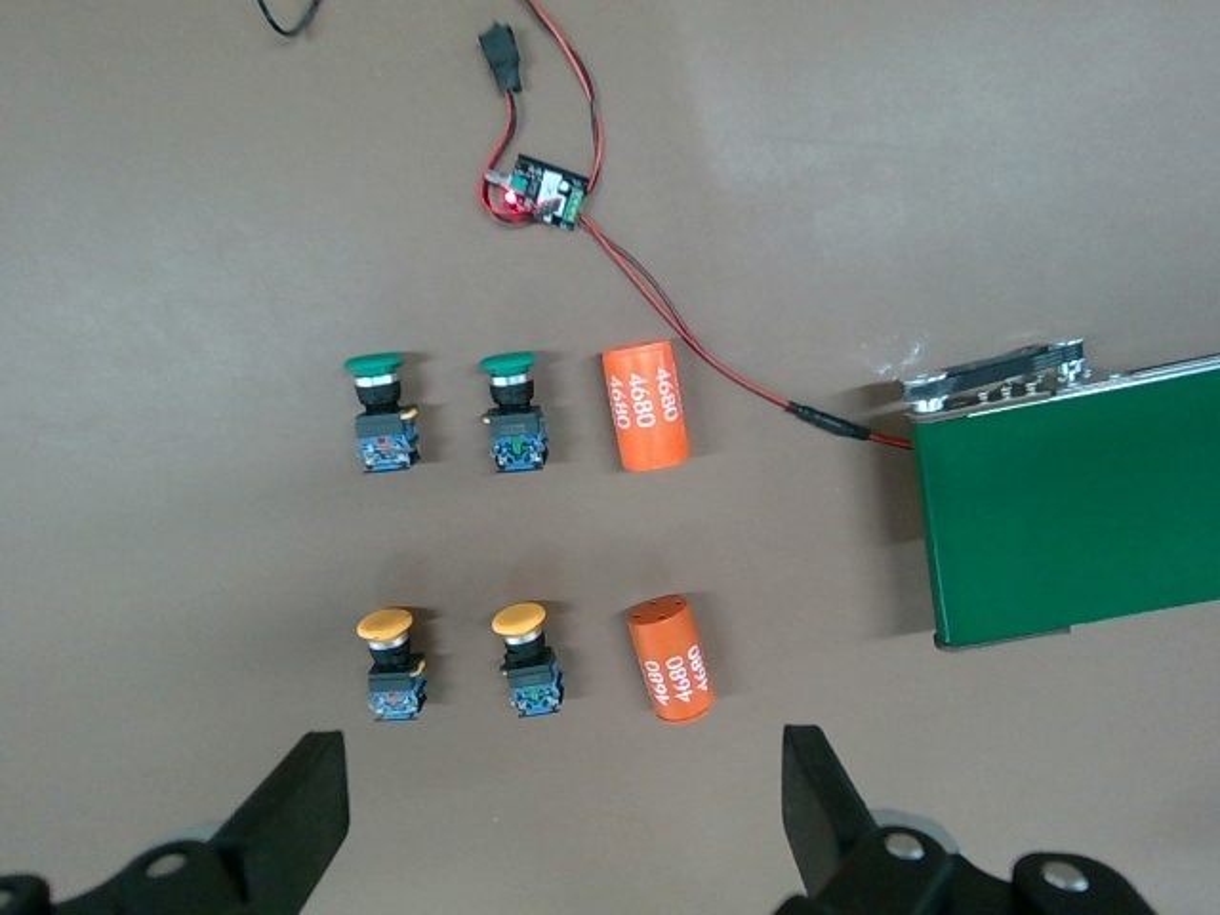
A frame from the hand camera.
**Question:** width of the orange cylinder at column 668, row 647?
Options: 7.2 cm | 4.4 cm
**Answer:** 4.4 cm

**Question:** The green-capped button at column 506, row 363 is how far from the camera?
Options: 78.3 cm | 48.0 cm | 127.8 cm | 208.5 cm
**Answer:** 48.0 cm

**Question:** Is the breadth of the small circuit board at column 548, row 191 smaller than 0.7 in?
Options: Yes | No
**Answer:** No

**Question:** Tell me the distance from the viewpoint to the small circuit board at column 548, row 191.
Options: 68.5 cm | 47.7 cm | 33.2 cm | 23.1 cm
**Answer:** 47.7 cm

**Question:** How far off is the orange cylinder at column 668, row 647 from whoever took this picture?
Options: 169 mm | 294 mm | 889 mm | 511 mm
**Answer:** 511 mm

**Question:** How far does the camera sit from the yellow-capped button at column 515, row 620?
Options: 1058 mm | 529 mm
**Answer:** 529 mm

